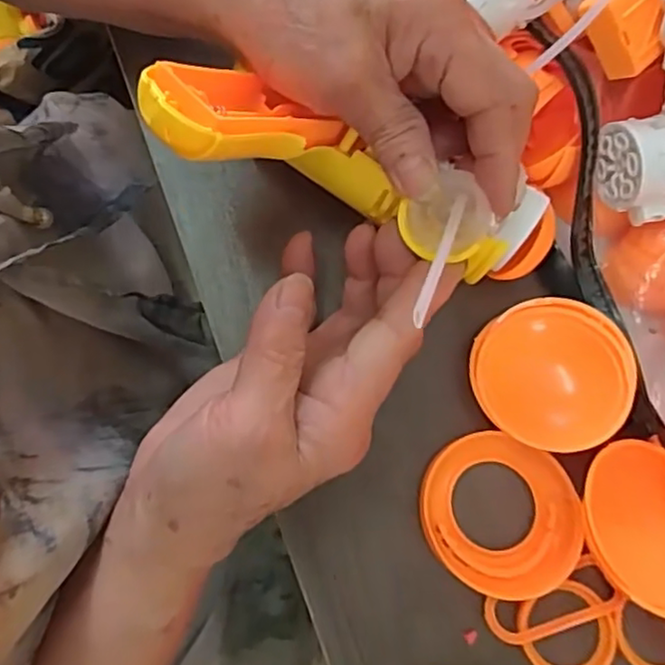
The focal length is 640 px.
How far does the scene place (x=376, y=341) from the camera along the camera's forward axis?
229mm

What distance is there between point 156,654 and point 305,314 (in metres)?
0.127

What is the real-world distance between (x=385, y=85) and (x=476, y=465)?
6.12 inches

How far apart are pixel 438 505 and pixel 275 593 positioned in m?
0.153

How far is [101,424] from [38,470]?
0.157 feet

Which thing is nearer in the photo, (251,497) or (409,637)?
(251,497)

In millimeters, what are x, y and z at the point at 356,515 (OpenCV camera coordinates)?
(8, 70, 266)

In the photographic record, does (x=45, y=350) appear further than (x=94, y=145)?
No

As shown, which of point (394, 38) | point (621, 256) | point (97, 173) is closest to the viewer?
point (394, 38)

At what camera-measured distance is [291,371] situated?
21.8 cm

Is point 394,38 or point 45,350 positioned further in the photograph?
point 45,350

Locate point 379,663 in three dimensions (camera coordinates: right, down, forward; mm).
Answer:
(16, 122, 263)

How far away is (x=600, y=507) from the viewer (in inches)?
10.38

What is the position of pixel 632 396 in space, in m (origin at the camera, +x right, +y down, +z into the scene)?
(0.111, 0.022, 0.256)

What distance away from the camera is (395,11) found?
0.197 meters

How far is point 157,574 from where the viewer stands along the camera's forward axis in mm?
226

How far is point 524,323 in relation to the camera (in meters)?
0.268

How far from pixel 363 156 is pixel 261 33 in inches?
2.36

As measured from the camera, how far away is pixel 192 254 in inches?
11.07

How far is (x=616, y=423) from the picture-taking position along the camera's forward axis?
0.832 feet

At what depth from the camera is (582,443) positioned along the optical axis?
0.832 feet

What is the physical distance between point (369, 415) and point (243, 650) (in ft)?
0.731

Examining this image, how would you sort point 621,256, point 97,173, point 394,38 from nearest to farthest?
1. point 394,38
2. point 621,256
3. point 97,173
